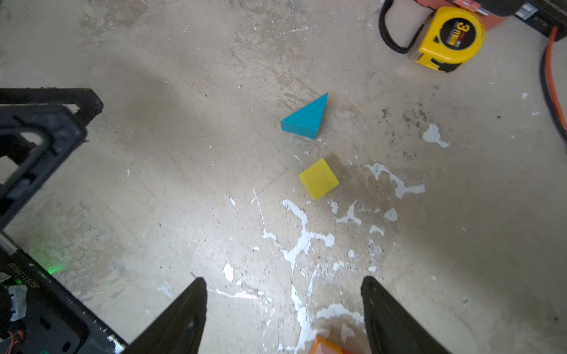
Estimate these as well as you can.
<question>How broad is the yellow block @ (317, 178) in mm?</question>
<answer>31</answer>
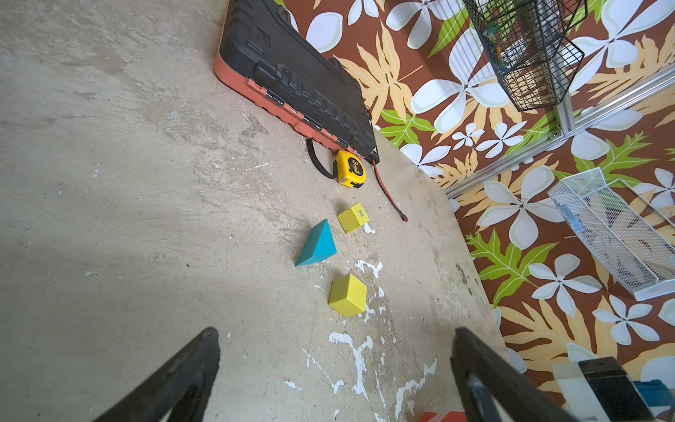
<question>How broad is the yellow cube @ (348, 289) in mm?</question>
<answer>41</answer>
